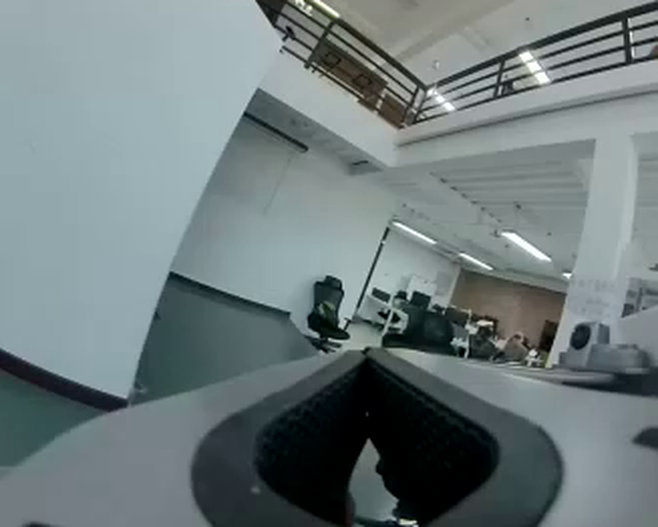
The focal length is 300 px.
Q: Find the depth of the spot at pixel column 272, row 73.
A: 255.9cm
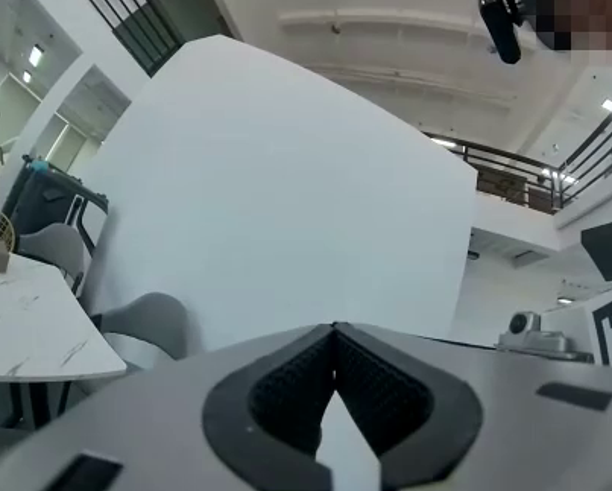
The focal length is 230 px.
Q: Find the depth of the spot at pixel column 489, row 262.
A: 303.1cm
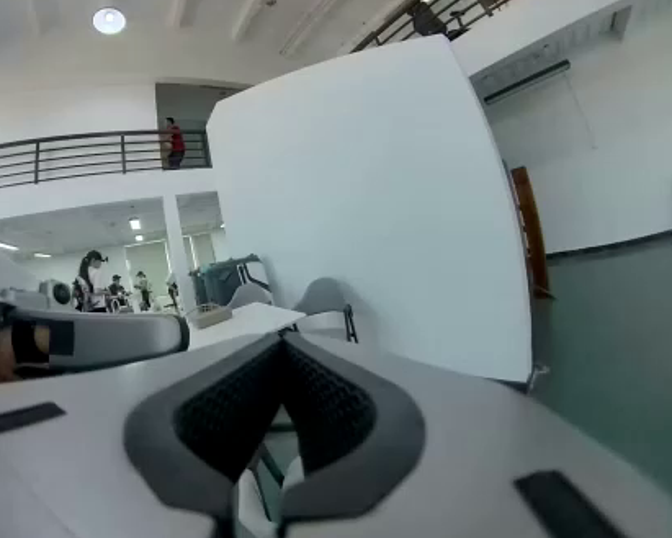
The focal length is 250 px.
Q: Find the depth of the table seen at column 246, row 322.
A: 134.5cm
